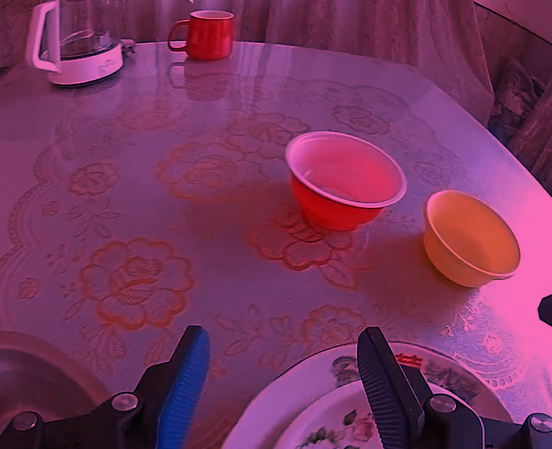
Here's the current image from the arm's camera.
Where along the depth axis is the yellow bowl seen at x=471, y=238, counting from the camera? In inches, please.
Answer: 13.4 inches
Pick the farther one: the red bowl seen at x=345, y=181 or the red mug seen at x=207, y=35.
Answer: The red mug
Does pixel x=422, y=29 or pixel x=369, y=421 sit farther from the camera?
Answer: Pixel x=422, y=29
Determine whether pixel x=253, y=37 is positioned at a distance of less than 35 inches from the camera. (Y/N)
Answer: N
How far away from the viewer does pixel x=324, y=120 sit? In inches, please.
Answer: 19.2 inches
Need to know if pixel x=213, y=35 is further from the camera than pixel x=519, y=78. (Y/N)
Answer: N
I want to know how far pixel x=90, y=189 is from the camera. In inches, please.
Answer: 12.5 inches
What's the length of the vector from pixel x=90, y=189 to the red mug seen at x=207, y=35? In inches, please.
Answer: 15.4 inches
